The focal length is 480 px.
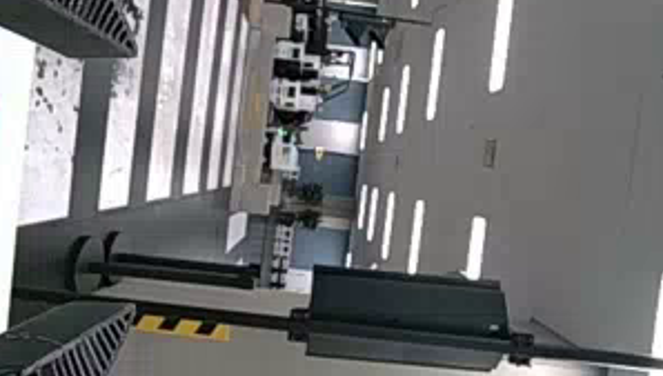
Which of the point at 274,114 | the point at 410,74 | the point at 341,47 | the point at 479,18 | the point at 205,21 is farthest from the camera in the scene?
the point at 341,47

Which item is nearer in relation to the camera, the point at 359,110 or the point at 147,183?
the point at 147,183

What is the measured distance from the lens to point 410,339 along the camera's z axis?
1.694 metres

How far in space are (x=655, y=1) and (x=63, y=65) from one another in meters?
2.834

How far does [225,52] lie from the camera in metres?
5.231

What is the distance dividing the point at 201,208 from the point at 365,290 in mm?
3501

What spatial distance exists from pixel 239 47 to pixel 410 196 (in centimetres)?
335.6

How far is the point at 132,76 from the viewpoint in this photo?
273.5cm

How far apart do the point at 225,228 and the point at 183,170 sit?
2.602 meters

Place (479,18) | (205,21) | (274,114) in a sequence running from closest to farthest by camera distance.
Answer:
(205,21) < (479,18) < (274,114)

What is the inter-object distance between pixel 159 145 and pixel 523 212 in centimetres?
271.0

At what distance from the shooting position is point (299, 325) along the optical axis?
65.33 inches

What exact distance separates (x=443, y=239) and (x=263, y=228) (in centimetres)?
628.2

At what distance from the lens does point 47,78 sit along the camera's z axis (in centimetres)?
189.0

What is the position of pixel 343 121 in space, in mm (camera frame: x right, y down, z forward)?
(277, -1636, 11795)

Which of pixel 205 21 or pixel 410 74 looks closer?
pixel 205 21

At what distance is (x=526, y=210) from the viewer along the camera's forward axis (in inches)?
142.75

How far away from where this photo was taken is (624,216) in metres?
2.504

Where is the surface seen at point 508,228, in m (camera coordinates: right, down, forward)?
(1.396, 0.317, 3.903)

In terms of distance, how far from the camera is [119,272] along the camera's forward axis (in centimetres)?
240.9

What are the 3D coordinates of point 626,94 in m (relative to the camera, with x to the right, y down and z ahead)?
(1.554, -0.496, 2.609)

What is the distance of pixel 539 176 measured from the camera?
3.481m

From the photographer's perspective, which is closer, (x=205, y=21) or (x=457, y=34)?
(x=205, y=21)
